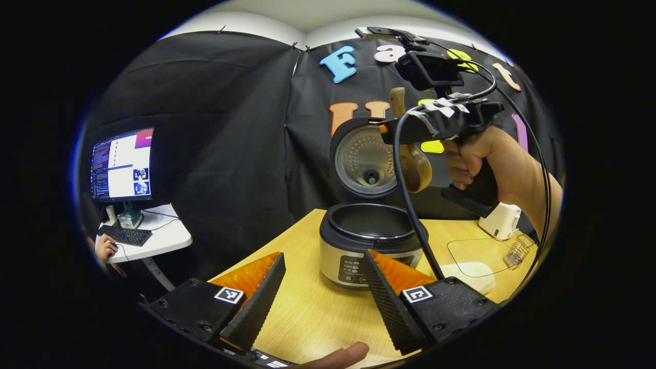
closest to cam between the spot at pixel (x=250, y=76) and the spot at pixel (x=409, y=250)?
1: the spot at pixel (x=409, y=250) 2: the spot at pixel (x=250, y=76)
1
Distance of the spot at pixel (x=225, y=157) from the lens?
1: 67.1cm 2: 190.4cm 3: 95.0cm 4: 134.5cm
1
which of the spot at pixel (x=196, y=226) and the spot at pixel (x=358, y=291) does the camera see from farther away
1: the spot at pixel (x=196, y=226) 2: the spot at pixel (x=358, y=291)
1
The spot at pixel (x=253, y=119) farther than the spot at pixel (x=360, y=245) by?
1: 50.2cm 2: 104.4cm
1
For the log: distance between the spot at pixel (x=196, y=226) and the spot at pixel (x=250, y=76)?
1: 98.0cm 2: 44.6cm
1
